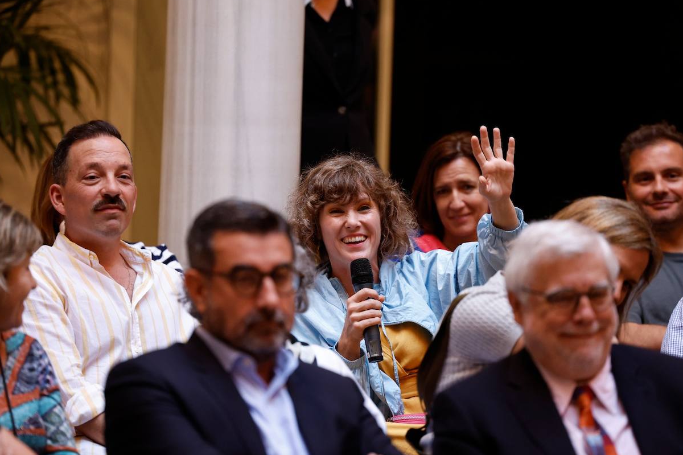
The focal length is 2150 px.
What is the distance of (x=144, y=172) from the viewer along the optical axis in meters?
11.2

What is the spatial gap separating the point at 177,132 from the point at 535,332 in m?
4.09

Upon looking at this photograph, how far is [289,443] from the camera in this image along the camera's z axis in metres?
4.30

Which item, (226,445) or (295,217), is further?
(295,217)

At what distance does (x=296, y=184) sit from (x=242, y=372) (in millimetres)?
4004

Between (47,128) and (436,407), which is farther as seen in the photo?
(47,128)

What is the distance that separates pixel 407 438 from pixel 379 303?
3.36ft

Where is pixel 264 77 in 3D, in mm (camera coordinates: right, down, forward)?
(-290, -569, 8167)

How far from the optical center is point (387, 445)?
4.50 m

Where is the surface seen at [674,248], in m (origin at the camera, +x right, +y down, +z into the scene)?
(1.35, 0.08, 8.71)

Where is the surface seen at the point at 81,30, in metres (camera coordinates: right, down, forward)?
(-1.32, -1.00, 10.99)

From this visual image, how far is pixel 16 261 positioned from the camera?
4534mm

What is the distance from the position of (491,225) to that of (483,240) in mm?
69

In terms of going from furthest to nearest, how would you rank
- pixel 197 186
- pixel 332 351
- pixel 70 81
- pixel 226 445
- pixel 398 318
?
pixel 70 81 → pixel 197 186 → pixel 398 318 → pixel 332 351 → pixel 226 445

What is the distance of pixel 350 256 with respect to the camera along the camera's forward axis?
7.01 metres

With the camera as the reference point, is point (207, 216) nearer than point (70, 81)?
Yes

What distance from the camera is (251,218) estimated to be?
4329 millimetres

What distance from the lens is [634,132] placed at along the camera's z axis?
911 centimetres

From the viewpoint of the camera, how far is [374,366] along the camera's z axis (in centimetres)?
658

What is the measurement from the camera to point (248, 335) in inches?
166

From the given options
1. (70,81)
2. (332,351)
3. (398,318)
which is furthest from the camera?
(70,81)

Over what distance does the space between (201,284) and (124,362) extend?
23 centimetres

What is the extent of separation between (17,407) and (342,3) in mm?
5687
